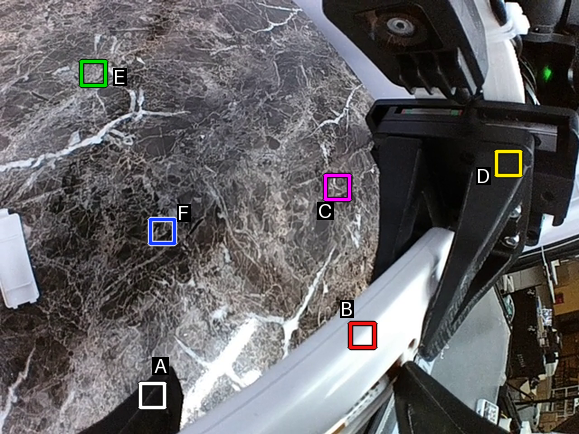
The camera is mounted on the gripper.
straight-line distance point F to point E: 0.147 metres
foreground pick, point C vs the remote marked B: the remote marked B
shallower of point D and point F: point D
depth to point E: 0.206 metres
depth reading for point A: 0.071 metres
